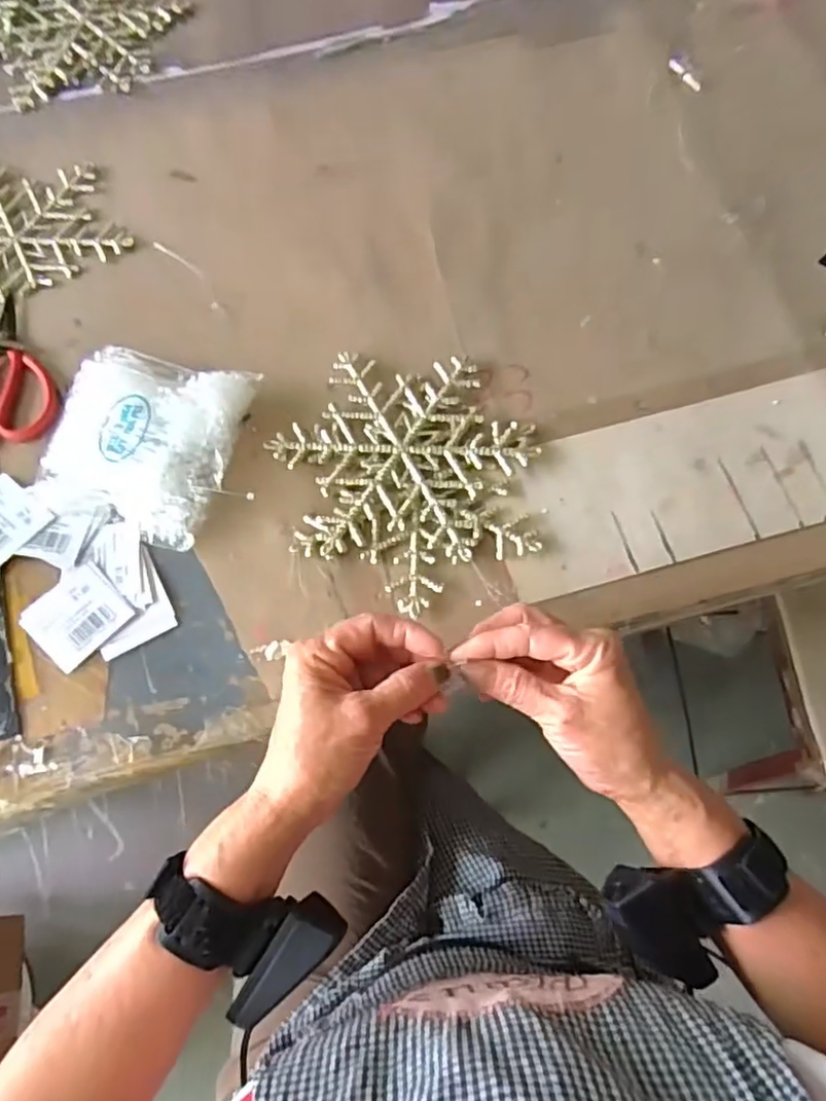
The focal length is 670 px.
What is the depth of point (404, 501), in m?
0.463
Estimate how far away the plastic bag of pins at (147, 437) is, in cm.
46.5
